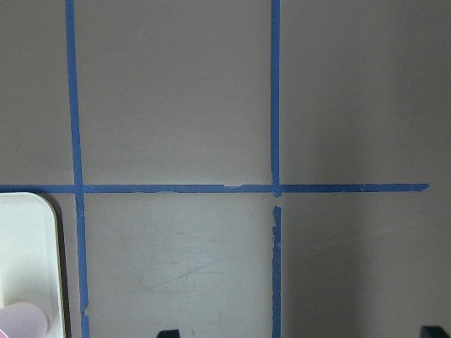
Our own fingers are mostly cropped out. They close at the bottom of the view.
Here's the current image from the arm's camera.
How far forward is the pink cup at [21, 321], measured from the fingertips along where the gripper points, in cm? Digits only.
27
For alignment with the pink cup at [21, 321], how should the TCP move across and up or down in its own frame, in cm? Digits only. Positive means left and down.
(29, 12)
